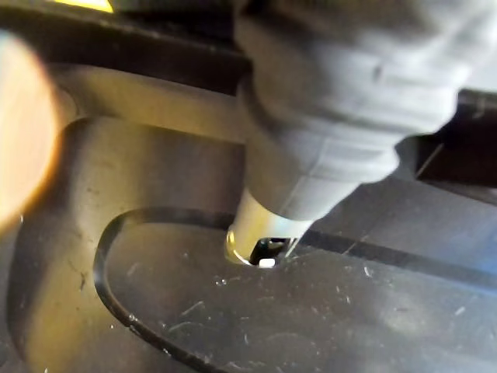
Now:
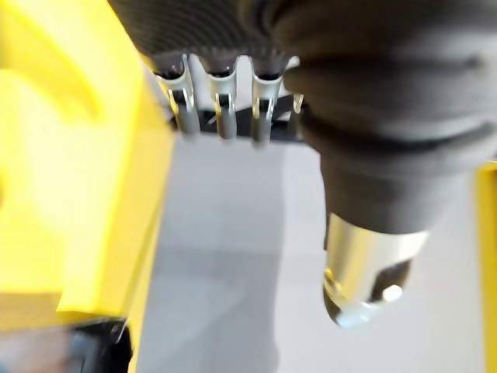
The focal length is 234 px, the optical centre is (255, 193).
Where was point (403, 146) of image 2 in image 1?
on the gripper
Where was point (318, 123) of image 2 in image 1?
on the gripper
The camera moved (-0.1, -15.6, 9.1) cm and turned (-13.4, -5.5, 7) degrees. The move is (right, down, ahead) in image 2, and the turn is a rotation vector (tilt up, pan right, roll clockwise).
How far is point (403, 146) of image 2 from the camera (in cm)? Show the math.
Match in image 1: it moves with the camera, so can't triangulate
Depth by eye ≈ 6.2 cm
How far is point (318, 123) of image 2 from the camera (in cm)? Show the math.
Match in image 1: it moves with the camera, so can't triangulate
Depth by eye ≈ 7.3 cm
